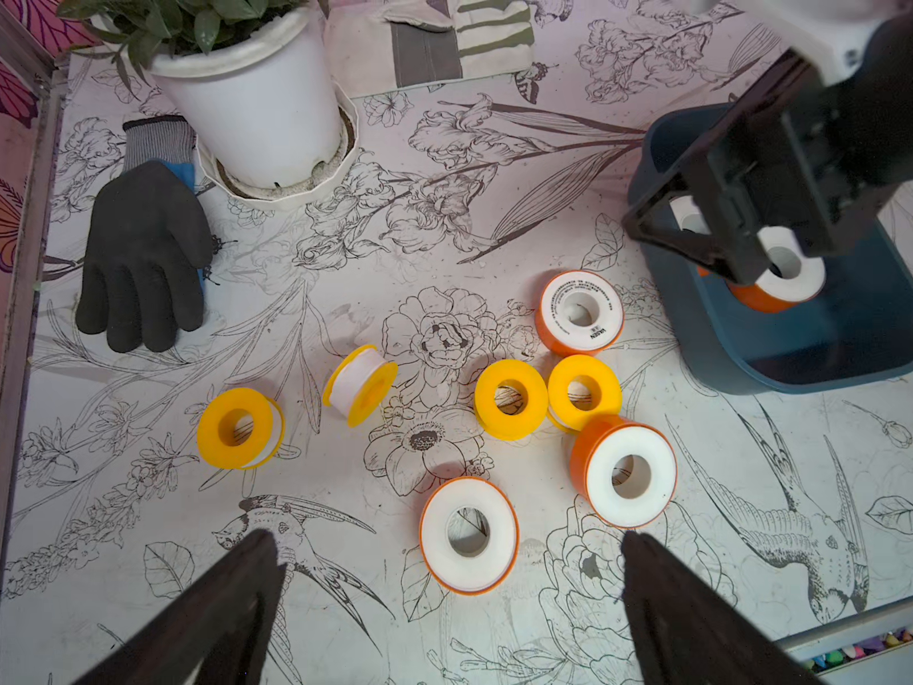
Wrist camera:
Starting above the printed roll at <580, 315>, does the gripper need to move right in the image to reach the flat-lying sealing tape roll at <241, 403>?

no

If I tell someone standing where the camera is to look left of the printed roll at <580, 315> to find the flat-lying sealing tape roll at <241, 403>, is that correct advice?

yes

